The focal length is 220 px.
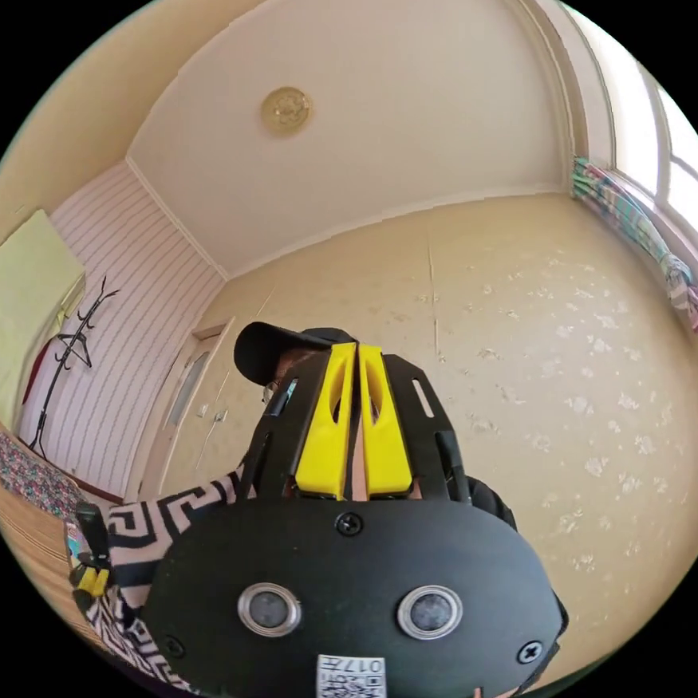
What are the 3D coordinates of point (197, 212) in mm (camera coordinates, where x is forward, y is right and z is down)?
(2005, -1787, -1580)

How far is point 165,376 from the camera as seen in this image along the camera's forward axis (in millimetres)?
2066

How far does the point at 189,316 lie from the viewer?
236.2cm

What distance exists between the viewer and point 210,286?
261.6 cm

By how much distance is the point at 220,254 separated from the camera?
2466mm

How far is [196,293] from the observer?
2.448m

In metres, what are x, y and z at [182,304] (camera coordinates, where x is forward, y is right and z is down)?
(2.279, -2.022, -0.535)

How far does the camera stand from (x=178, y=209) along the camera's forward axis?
197.4cm

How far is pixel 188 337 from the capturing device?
234.9cm

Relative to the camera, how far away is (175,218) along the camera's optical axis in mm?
2090

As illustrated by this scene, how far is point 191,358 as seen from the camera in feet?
7.531

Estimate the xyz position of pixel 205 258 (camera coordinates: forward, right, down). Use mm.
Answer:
(2517, -1918, -1198)
